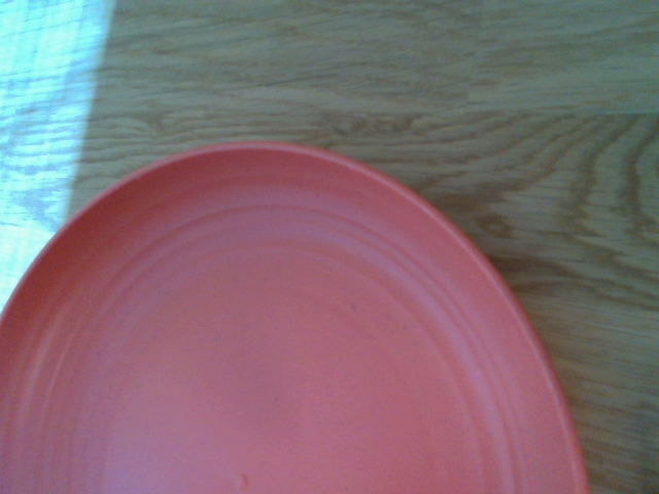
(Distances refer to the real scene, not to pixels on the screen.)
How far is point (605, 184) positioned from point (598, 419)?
0.193 ft

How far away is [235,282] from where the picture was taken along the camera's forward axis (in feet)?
0.64

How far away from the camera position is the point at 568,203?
0.540 ft

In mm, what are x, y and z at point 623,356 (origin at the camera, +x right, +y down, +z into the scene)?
(71, 28, 154)

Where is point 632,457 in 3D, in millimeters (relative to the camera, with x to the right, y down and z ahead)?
(71, 51, 149)

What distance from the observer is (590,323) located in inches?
6.21

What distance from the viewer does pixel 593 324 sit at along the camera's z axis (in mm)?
158

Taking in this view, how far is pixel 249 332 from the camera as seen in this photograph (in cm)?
19.1

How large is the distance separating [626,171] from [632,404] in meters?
0.06

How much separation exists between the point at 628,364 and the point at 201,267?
4.88 inches

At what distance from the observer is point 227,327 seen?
0.19m

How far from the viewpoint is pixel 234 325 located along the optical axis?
19.3 cm

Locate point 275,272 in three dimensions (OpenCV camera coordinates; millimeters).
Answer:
(-17, 9, 190)

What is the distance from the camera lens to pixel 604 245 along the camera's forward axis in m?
0.16

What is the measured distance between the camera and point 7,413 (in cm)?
19.8
